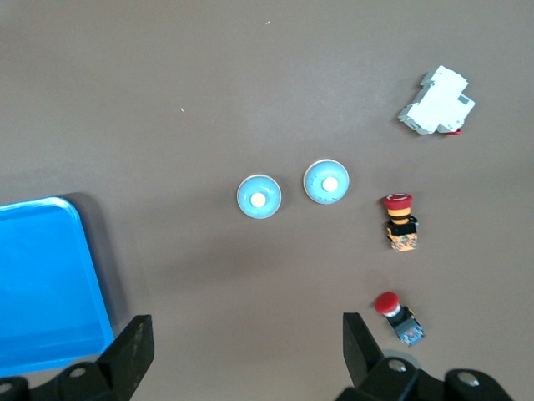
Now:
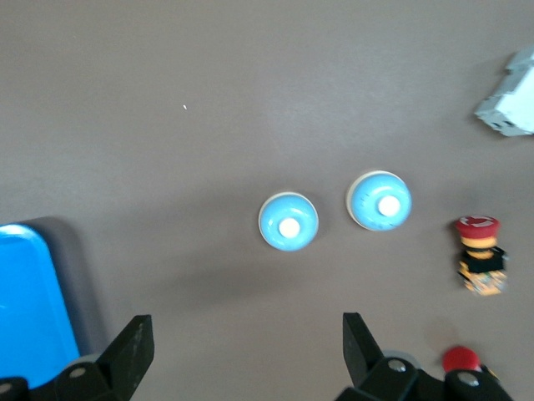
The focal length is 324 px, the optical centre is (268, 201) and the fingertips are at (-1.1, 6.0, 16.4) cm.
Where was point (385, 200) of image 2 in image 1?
[327, 180]
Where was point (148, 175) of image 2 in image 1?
[154, 161]
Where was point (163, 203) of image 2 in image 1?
[165, 183]
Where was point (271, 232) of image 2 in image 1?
[245, 203]
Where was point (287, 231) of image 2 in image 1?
[256, 203]
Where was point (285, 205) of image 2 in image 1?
[256, 184]
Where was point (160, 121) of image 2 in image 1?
[162, 120]
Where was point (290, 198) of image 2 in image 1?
[260, 178]
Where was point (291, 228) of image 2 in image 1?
[259, 200]
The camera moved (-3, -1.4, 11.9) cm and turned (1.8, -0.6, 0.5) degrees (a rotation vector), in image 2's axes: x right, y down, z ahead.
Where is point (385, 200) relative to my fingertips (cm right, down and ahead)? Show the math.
Match in image 1: (327, 180)
Lens distortion: small
Corrected for the turn = (327, 180) rotated by (-1.8, 0.6, -0.5) degrees = (330, 190)
Parallax in x = 330 − 385 = -55 px
Pixels from centre = 330 − 268 = 62 px
Depth = (focal length × move right − pixels from centre × move ahead) / parallax = (324 × (-3) − 62 × 11.9) / (-55) = (-972 − 737.8) / (-55) = -1709.8 / (-55) = 31.1 cm
Right of the camera = (x − centre x) × depth / focal length = (385 − 268) × 31.1 / 324 = 11.2 cm
Down from the camera = (y − centre y) × depth / focal length = (200 − 201) × 31.1 / 324 = -0.1 cm
Offset = (right, down, depth) − fingertips = (11.2, -0.1, 31.1) − (-1.1, 6.0, 16.4) = (12.3, -6.1, 14.7) cm
If I closed now, would that point be between the fingertips? no
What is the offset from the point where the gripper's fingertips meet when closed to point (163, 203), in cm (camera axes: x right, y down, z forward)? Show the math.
Match in image 1: (165, 183)
Lens distortion: small
Corrected for the turn = (165, 183) rotated by (-1.8, 0.6, -0.5) degrees = (169, 194)
Parallax in y = 194 − 203 = -9 px, too small to triangulate
Depth by eye ≈ 36.2 cm
Right of the camera ≈ -11.9 cm
Down from the camera ≈ 0.2 cm
Offset = (right, down, depth) − fingertips = (-11.9, 0.2, 36.2) − (-1.1, 6.0, 16.4) = (-10.8, -5.8, 19.8) cm
If I closed now, would that point be between the fingertips? no
